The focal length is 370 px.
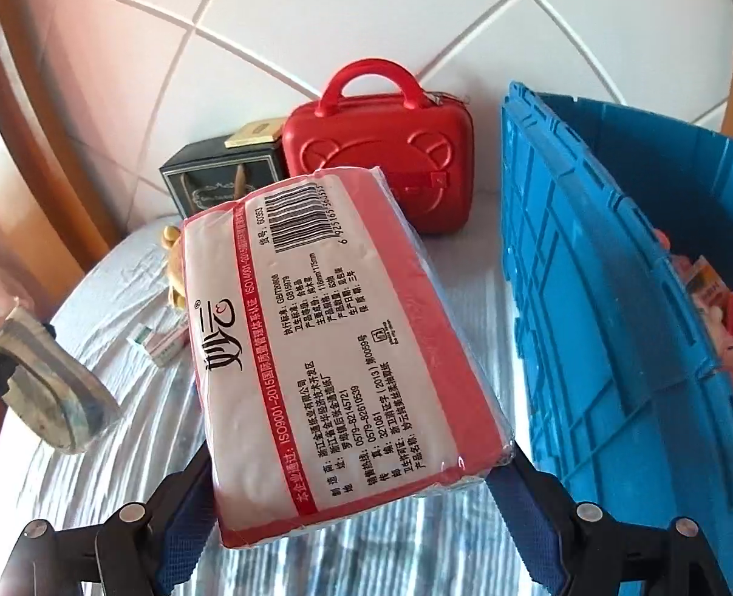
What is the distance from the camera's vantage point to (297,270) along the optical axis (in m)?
0.10

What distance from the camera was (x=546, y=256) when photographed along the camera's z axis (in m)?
0.27

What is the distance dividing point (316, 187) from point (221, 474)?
0.09m

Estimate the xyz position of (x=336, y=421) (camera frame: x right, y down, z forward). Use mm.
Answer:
(-7, 28, 83)

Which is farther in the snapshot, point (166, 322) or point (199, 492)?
point (166, 322)

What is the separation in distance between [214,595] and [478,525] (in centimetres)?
30.5

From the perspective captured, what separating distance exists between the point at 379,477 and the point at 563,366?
20.8 cm

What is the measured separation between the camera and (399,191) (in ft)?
1.88

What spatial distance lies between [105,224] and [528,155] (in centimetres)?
101.2

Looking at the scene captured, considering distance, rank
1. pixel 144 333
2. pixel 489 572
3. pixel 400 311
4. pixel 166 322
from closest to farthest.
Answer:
pixel 400 311 < pixel 489 572 < pixel 144 333 < pixel 166 322

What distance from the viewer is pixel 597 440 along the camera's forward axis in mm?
168

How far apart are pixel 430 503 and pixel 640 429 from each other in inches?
11.14

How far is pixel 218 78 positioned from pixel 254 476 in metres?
0.77

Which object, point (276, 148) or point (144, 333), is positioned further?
point (276, 148)

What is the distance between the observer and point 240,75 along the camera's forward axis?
0.61m

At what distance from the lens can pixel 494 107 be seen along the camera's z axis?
23.87 inches

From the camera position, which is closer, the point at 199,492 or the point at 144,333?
the point at 199,492

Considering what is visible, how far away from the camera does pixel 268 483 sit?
0.250 feet

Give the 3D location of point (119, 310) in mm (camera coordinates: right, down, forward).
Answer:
(-499, 13, 642)

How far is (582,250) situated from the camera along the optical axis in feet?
0.66

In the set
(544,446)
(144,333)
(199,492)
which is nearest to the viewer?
(199,492)

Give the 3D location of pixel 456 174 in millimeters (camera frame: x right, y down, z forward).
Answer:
(136, -191, 540)

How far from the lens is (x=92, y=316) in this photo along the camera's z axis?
64.8 cm
